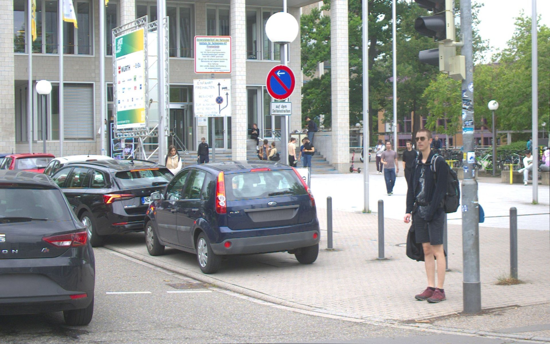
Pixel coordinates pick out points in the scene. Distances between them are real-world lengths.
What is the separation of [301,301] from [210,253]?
263 centimetres

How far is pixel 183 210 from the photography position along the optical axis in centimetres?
1415

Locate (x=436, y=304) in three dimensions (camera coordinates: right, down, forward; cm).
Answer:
(166, 138, 999)

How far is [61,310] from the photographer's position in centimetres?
797

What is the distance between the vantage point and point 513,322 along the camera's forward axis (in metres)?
9.09

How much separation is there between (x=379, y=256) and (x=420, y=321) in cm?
517

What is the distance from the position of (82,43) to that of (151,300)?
148ft

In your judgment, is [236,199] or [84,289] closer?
[84,289]

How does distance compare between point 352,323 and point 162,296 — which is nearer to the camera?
point 352,323

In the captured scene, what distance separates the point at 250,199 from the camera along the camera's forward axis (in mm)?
12944

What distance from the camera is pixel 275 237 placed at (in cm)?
1279

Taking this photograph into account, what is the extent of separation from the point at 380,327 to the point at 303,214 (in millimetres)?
4072

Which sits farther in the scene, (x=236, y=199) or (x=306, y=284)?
(x=236, y=199)

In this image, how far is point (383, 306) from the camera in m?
10.2

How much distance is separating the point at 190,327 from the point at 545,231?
11.8 metres

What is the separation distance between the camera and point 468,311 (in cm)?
968

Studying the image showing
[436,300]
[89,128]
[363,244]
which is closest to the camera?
[436,300]

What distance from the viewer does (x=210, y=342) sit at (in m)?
8.37

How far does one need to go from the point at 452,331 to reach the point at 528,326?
0.72m

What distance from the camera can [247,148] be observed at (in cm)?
4654

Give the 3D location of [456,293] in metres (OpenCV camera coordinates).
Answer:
(2.01, 1.36, 10.78)

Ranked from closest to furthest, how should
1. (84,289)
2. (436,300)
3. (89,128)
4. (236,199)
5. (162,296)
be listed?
1. (84,289)
2. (436,300)
3. (162,296)
4. (236,199)
5. (89,128)

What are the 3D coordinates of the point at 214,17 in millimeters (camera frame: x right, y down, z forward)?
(-3070, -7874, 51505)
